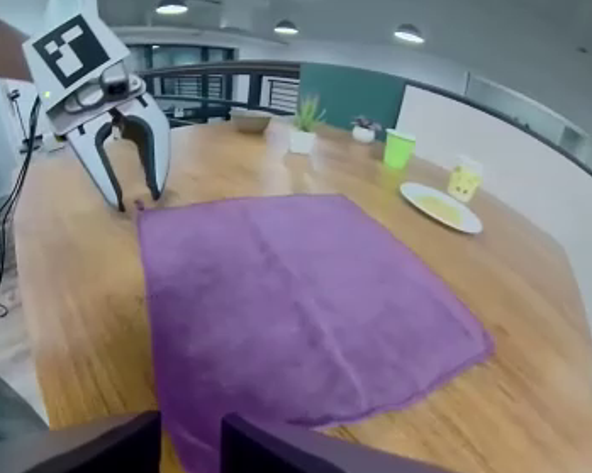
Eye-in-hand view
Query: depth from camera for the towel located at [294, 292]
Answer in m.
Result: Depth: 0.214 m.
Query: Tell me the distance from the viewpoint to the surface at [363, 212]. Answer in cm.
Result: Looks like 38.4 cm.
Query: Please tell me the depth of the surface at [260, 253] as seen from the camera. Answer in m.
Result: 0.248 m.
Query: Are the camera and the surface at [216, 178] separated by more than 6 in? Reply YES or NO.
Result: YES.
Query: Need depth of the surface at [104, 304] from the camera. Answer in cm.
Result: I'd estimate 15.2 cm.
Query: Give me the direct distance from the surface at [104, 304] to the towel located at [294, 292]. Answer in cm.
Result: That's roughly 15.6 cm.
